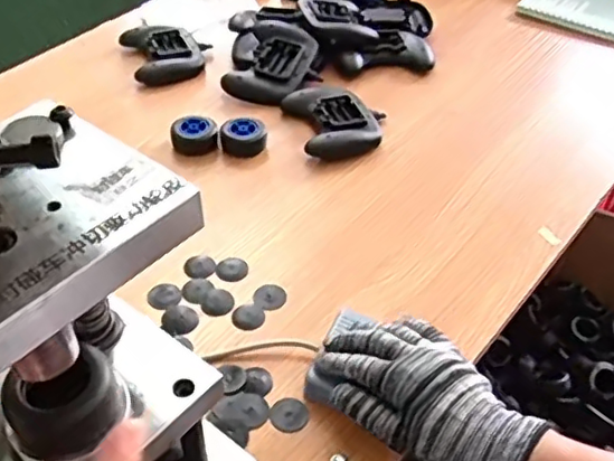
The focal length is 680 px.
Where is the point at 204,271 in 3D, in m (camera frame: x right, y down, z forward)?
(-0.100, 0.040, 0.655)

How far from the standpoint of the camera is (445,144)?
856 mm

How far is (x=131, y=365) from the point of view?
0.368 m

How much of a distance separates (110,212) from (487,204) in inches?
22.46

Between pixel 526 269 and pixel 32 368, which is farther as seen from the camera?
pixel 526 269

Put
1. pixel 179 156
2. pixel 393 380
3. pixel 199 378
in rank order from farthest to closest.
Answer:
pixel 179 156 → pixel 393 380 → pixel 199 378

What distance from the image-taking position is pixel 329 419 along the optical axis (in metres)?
0.529

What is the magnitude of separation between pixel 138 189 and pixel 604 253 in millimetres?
1065

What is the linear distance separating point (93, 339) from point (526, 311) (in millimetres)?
885

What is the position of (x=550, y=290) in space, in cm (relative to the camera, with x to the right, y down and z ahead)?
(40.4, 10.1, 114.6)

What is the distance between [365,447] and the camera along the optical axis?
0.514 metres

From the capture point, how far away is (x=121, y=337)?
0.383m

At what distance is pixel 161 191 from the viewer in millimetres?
273

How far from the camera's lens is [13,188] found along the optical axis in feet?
0.892

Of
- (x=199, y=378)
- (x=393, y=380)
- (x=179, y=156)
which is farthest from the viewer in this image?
(x=179, y=156)

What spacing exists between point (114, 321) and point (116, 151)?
12.8cm

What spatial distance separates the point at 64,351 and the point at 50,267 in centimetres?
6.6

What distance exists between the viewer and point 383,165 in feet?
2.677

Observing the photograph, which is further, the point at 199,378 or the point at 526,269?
the point at 526,269

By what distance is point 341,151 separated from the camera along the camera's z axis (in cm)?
80.6

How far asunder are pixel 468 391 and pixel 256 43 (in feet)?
2.077

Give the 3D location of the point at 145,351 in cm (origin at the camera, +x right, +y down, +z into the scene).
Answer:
(-9.0, 6.8, 37.4)

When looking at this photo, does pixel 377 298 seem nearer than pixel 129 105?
Yes
